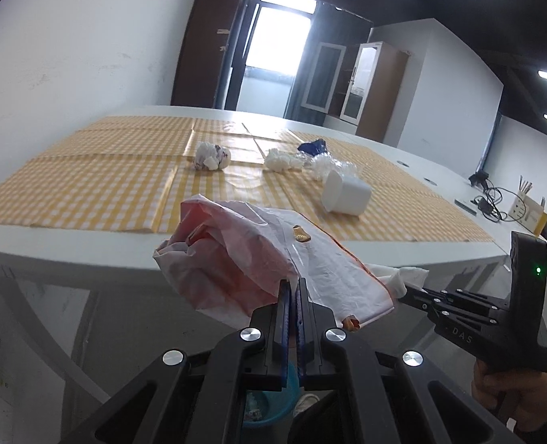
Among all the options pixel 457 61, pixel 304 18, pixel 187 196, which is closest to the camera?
pixel 187 196

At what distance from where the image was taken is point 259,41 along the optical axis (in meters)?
3.014

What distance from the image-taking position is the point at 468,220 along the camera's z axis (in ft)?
1.863

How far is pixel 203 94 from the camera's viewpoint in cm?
225.8

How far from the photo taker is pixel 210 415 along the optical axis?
0.154 ft

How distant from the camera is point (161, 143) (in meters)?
0.536

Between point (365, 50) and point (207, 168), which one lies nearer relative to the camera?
point (207, 168)

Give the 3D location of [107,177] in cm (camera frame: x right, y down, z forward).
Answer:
(-28.0, -7.5, 34.2)

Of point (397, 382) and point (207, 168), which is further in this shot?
point (207, 168)

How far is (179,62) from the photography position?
2.000m

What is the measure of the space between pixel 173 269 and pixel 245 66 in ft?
12.432

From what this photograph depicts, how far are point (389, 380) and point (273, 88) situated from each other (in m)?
4.076

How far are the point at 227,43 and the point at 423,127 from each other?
7.771ft

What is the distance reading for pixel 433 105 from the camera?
221.9 centimetres

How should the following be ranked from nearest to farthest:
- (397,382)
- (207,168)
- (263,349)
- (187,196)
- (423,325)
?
(397,382) → (263,349) → (187,196) → (207,168) → (423,325)

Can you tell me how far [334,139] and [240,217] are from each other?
1.057 m

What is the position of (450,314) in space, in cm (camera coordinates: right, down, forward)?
(14.8, 7.8, 15.8)

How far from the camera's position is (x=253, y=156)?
1.870 feet

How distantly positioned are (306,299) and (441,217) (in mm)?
580

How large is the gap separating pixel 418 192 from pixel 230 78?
3393 mm

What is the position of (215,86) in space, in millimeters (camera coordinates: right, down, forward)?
(-623, -1399, 2232)

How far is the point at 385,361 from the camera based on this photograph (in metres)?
0.069

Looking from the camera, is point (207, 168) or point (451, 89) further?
point (451, 89)
